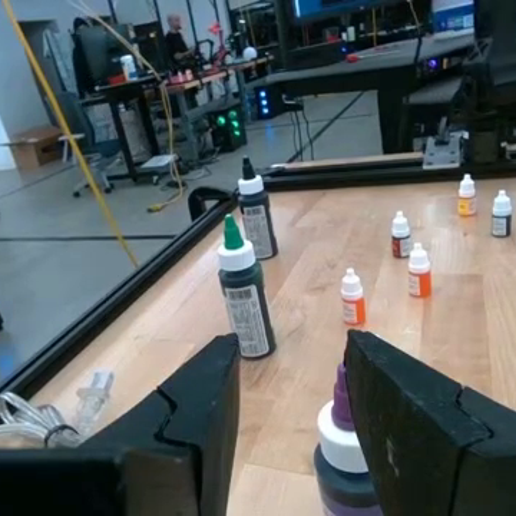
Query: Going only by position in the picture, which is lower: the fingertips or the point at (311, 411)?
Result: The point at (311, 411) is lower in the picture.
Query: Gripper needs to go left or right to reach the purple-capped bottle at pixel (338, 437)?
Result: Right, as far as I can tell.
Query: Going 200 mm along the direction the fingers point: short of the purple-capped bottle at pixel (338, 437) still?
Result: No
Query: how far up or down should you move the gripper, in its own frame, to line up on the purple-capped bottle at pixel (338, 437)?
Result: Go 92 mm down.
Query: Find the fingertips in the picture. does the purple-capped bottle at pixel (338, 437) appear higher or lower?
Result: The purple-capped bottle at pixel (338, 437) is lower in the picture.
